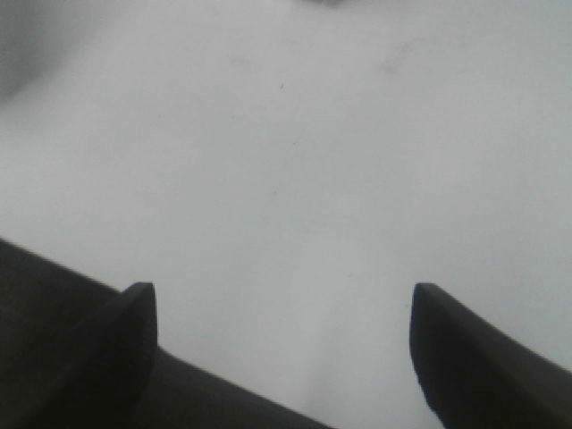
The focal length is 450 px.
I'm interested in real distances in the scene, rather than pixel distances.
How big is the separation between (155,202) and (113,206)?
0.03 metres

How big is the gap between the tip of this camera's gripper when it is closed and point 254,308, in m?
0.21

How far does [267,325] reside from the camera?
320 millimetres

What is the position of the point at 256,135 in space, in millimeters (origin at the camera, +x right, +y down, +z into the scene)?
(-25, -52, 377)

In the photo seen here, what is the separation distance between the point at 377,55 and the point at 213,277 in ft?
0.81

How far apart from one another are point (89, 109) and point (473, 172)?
0.33 m

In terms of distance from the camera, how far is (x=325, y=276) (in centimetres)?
33.4

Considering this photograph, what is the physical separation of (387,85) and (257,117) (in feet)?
0.40

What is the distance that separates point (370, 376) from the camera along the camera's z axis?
1.012 feet

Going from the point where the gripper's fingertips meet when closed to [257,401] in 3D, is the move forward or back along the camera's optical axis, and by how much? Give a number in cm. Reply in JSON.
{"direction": "forward", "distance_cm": 17.9}

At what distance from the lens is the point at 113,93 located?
1.262ft

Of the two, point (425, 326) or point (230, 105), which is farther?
point (230, 105)

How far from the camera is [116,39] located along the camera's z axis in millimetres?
404

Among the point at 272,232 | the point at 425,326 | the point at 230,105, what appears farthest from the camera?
the point at 230,105

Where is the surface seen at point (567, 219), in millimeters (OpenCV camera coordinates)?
(226, 18, 363)

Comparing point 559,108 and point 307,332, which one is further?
point 559,108

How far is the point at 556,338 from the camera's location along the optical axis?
32.5 centimetres

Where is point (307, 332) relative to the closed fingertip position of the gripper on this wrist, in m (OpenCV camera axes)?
(0.015, 0.065, 0.198)

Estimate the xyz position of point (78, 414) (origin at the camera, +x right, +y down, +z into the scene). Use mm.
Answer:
(-35, 36, 75)

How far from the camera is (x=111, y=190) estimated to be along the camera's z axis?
1.163 ft

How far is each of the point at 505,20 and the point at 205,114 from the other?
0.999 ft

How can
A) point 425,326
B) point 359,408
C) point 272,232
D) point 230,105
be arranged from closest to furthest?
point 425,326 → point 359,408 → point 272,232 → point 230,105

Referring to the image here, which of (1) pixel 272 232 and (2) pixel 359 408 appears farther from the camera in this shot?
(1) pixel 272 232

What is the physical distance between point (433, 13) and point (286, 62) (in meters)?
0.15

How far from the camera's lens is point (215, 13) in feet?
1.38

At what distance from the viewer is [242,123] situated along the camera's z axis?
38.0 centimetres

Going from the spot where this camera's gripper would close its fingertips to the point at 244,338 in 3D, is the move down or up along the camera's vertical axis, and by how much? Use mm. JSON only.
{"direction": "down", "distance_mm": 69}
